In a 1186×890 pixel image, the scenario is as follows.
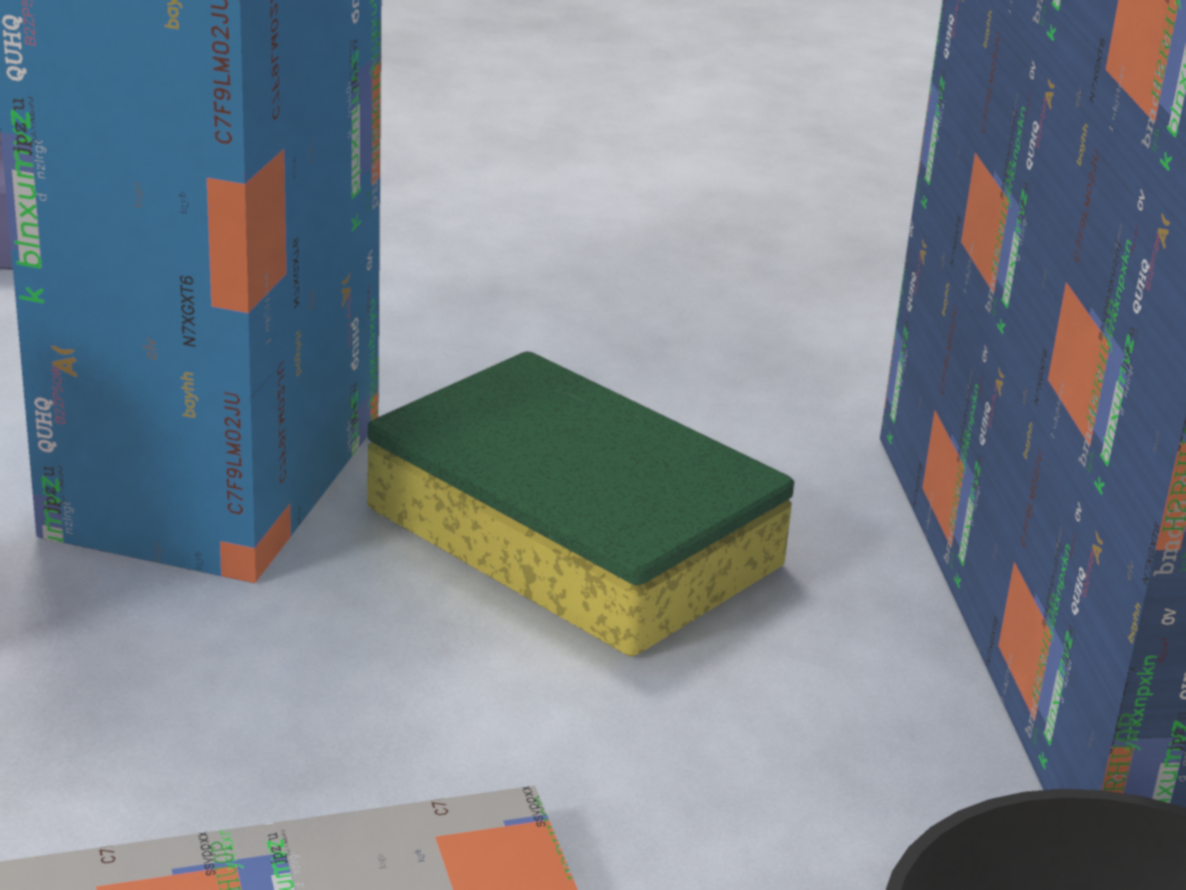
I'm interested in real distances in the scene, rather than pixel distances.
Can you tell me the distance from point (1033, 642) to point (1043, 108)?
0.129 m

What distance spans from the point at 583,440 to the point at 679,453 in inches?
1.06

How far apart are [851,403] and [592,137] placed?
0.751 feet

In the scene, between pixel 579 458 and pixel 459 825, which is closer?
pixel 459 825

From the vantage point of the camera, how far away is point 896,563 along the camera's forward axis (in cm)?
60.2

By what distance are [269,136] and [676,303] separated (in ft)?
0.787

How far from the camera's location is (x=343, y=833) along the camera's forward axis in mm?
474

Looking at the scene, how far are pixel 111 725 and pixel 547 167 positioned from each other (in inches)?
14.76

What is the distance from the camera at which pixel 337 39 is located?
55.9 cm

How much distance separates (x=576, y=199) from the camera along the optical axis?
0.810 m

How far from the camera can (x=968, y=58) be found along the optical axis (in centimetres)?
56.9

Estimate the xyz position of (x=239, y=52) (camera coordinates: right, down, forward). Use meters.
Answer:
(-0.083, -0.092, 0.499)

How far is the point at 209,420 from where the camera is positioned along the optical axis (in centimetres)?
55.2

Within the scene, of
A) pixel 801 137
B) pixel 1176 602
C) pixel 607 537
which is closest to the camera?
pixel 1176 602

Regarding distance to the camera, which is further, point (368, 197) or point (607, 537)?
point (368, 197)

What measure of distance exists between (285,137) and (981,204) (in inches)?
7.13

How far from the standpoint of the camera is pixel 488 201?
80.3 centimetres

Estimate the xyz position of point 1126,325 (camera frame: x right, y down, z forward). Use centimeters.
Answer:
(11.5, -2.6, 46.1)

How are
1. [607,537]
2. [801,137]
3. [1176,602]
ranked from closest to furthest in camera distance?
[1176,602] → [607,537] → [801,137]

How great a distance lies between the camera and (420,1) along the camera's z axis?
99.8cm

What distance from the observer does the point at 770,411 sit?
67.4 centimetres

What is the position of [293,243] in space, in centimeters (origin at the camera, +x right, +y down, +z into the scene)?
(-7.8, -5.2, 55.5)
